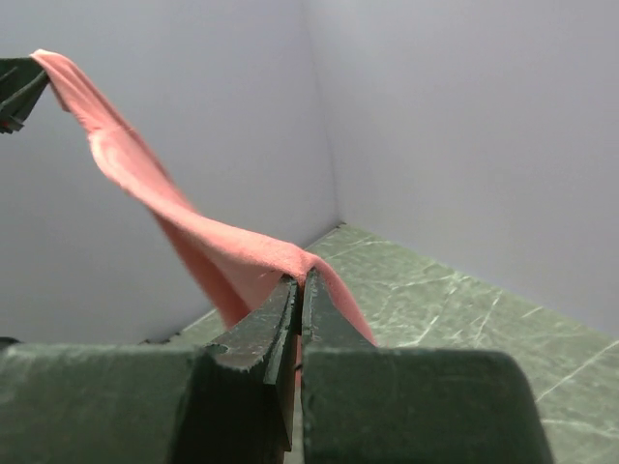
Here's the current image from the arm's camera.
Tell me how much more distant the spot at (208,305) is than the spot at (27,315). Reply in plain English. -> My estimate is 288mm.
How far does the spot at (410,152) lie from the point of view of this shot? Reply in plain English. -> Approximately 953mm.
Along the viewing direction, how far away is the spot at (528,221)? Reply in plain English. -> Maybe 798mm.
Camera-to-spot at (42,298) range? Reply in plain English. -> It's roughly 795mm from the lens.
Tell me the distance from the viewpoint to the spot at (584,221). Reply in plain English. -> Around 711mm.
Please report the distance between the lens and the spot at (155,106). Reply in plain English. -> 828mm, roughly.
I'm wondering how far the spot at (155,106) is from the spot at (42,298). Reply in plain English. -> approx 473mm
